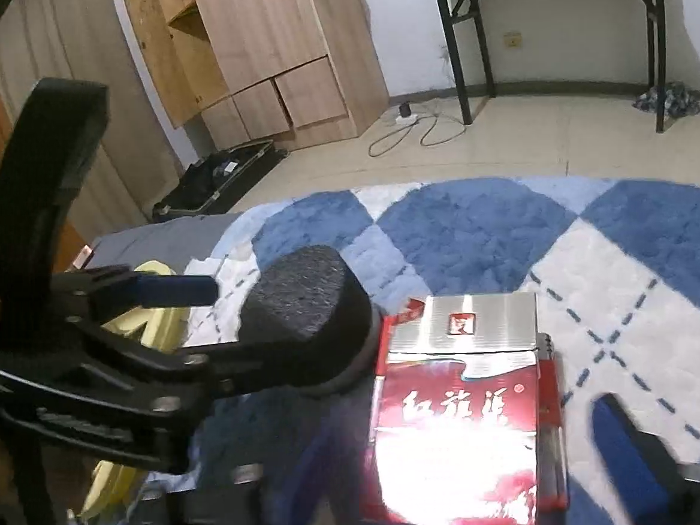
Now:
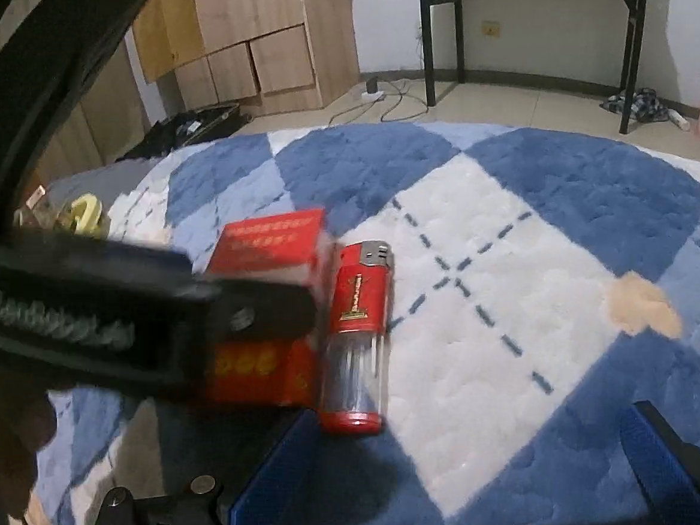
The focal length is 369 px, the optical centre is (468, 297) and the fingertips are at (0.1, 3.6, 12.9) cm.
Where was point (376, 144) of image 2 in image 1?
[489, 209]
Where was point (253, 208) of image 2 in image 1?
[377, 284]
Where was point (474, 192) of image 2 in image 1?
[602, 261]
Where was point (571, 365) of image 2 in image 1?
out of view
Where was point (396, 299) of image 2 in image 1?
[564, 372]
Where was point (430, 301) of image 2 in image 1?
[594, 374]
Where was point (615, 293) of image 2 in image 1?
out of view
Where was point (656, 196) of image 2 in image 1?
out of view
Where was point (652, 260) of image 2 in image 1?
out of view
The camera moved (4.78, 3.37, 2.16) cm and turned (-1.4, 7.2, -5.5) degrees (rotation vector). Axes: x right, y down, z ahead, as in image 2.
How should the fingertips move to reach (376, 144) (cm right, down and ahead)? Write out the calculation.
In image 1: (489, 209)
Lens distortion: too large to triangulate
Depth by eye ~ 21.7 cm
Right of the camera ~ -6.0 cm
Down from the camera ~ -9.8 cm
Offset = (right, down, depth) - fingertips = (-6.0, -9.8, 21.7) - (0.1, 3.6, 12.9) = (-6.1, -13.4, 8.8) cm
Between the fingers? no
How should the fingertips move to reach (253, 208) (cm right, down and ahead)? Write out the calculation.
In image 1: (377, 284)
Lens distortion: too large to triangulate
Depth by eye ~ 19.1 cm
Right of the camera ~ -13.1 cm
Down from the camera ~ -5.4 cm
Offset = (right, down, depth) - fingertips = (-13.1, -5.4, 19.1) - (0.1, 3.6, 12.9) = (-13.2, -9.0, 6.2) cm
Between the fingers? no
